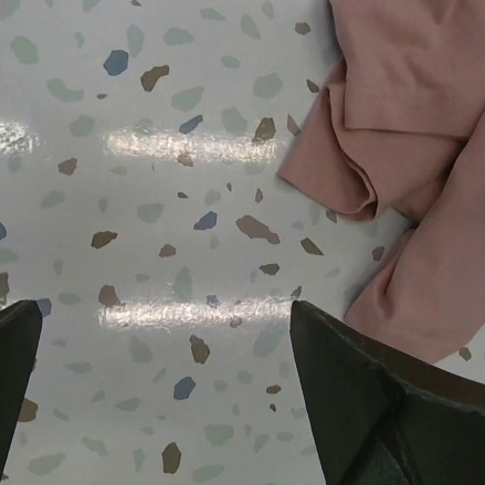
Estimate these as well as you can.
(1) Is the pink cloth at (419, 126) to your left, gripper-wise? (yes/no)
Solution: No.
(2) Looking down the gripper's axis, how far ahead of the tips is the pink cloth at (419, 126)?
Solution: The approach depth from the fingertips to the pink cloth at (419, 126) is about 145 mm.
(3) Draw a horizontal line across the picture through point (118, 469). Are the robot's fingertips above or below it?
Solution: The robot's fingertips appear above point (118, 469) in the picture.
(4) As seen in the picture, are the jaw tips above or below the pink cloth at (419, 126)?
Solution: The jaw tips appear below the pink cloth at (419, 126) in the picture.
